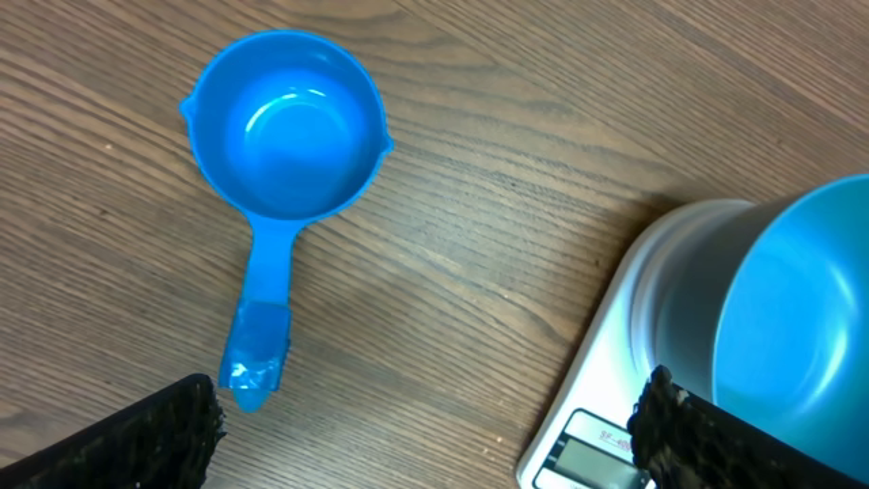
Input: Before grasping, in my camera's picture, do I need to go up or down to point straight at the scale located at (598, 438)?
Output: down
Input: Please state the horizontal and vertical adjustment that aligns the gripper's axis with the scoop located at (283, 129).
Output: left: 8.4cm / up: 2.3cm
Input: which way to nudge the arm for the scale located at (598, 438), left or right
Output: right
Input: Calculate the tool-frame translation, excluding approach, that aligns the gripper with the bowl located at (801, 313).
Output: right: 22.1cm / down: 8.0cm
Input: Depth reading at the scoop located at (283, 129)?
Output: approx. 24.3cm
